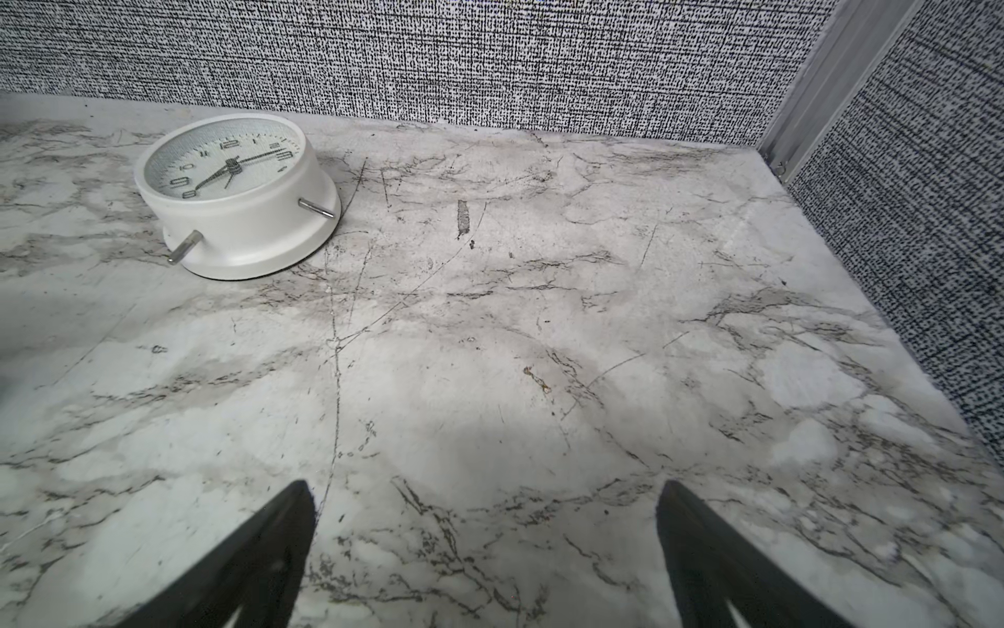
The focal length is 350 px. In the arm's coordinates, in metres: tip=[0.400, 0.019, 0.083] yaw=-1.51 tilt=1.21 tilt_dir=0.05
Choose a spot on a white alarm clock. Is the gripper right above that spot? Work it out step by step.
White alarm clock: at (238, 190)
Where the gripper would land: (478, 554)
Offset right in the picture ≈ -0.154 m
Offset up in the picture ≈ 0.174 m
Picture right, in the arm's axes = (cos(yaw), sin(yaw)) = (cos(-1.51), sin(-1.51)) = (0.061, -0.998)
Picture up, in the arm's axes = (-sin(yaw), cos(yaw)) = (0.998, 0.061)
Move = offset right × picture right + offset up × picture up = -0.154 × (0.061, -0.998) + 0.174 × (0.998, 0.061) = (0.164, 0.164) m
Goal = tip + move = (0.400, 0.019) + (0.164, 0.164) = (0.564, 0.183) m
Length of the move = √(0.164² + 0.164²) = 0.232 m
Lined up (within 0.02 m)? 0.232 ≥ 0.02, so no
